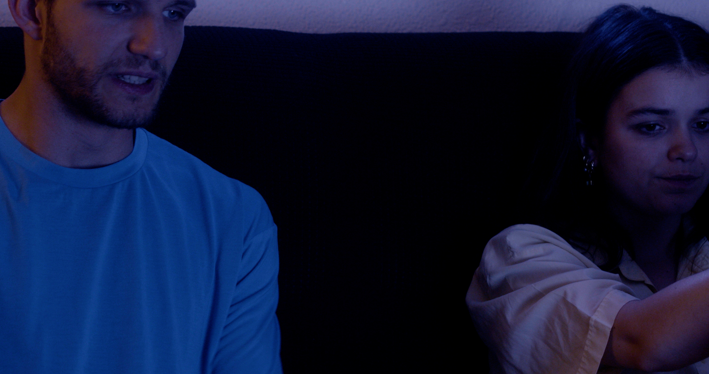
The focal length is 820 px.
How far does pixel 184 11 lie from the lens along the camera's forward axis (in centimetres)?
100

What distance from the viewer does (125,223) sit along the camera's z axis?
94 centimetres

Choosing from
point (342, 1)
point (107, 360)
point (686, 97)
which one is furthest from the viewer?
point (342, 1)

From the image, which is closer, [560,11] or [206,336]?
[206,336]

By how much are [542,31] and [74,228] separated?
990 mm

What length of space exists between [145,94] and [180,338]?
0.93ft

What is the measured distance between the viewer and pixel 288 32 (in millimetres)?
1265

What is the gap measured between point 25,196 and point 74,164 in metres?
0.07

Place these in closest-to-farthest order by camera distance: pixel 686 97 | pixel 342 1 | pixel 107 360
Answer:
pixel 107 360 → pixel 686 97 → pixel 342 1

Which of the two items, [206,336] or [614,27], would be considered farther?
[614,27]

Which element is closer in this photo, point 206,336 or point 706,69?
point 206,336

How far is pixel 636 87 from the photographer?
3.97ft

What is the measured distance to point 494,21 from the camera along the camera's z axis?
156cm

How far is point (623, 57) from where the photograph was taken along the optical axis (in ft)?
4.02

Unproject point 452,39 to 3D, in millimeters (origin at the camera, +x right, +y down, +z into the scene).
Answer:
(157, -235, 1320)

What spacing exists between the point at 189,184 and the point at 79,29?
226mm

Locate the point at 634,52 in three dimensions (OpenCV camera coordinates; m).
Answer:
(0.41, -0.20, 1.22)

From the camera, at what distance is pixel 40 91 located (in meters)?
0.94

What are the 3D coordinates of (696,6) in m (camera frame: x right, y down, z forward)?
(0.68, -0.36, 1.65)

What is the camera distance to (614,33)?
1.27m

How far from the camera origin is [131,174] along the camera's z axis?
0.97 metres

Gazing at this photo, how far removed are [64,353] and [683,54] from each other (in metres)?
0.94

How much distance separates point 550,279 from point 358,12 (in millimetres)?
639
